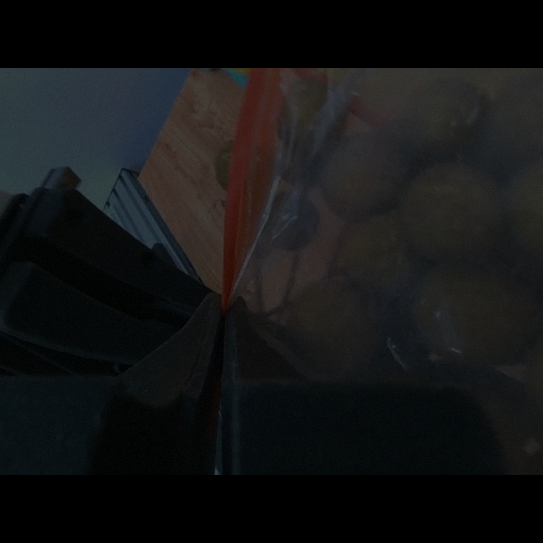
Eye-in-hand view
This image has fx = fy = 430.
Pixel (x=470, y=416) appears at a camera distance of 3.4 cm.
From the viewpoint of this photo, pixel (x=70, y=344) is 13.5 cm away.
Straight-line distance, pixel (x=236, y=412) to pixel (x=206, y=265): 54.6 cm.
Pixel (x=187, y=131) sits 63.8 cm from the camera.
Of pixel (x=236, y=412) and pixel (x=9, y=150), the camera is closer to pixel (x=236, y=412).
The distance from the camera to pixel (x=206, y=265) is 57.2 cm.
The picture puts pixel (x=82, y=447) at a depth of 3.0 cm.
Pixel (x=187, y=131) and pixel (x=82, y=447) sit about 65.8 cm from each other.
